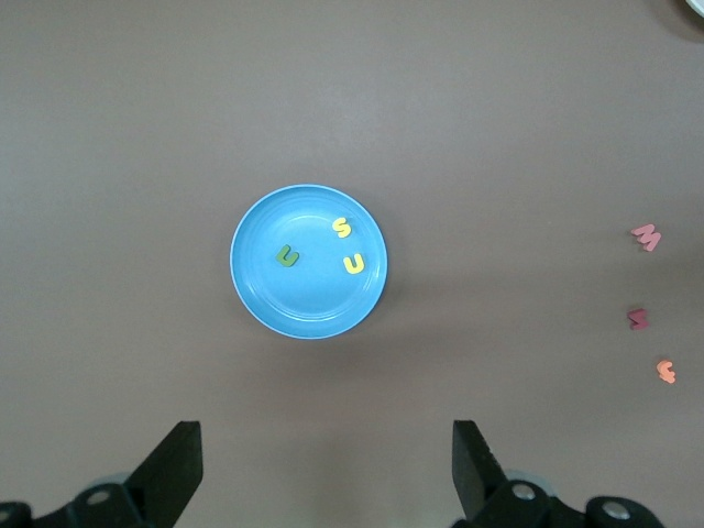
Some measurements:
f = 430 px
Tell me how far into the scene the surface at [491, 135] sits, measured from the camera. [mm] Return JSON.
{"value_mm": 526}

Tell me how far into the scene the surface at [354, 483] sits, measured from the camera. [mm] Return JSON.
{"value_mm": 619}

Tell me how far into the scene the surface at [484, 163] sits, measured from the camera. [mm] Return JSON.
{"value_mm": 532}

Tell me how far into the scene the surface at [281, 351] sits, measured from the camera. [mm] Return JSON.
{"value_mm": 584}

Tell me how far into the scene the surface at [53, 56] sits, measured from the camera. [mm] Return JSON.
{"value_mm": 521}

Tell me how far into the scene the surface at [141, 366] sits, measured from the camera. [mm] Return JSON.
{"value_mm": 593}

